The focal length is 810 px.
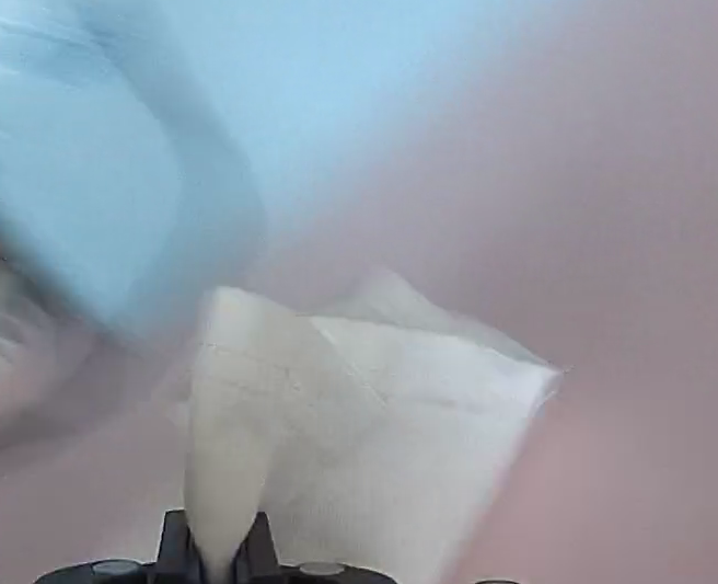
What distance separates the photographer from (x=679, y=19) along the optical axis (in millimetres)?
313

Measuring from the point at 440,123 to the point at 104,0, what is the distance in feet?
0.531

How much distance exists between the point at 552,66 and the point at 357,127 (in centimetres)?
10.6

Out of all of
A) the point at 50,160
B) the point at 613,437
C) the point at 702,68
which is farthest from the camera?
the point at 50,160

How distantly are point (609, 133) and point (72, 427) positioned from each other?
0.278 meters

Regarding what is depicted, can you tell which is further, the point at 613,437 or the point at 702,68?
the point at 702,68

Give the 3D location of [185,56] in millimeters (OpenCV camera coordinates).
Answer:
(-76, -108, 358)

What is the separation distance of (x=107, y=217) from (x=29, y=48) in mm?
88

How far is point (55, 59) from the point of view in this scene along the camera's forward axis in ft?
1.097

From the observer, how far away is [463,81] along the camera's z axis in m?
0.392

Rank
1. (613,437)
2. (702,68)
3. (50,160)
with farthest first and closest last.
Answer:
(50,160) → (702,68) → (613,437)

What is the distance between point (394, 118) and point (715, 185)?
0.202 metres

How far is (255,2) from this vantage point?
1.187ft

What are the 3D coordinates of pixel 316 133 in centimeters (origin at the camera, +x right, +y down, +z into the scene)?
(-1.9, -7.8, 39.9)

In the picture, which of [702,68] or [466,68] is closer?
[702,68]

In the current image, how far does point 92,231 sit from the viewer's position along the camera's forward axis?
36.9 centimetres

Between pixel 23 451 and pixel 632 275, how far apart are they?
0.312 m

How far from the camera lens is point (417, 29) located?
15.74 inches

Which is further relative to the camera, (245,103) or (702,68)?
(245,103)

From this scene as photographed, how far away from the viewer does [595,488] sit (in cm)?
18.7

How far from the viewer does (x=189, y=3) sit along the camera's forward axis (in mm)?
350

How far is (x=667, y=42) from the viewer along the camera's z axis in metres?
0.308

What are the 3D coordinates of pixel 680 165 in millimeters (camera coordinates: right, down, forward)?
(106, -41, 252)
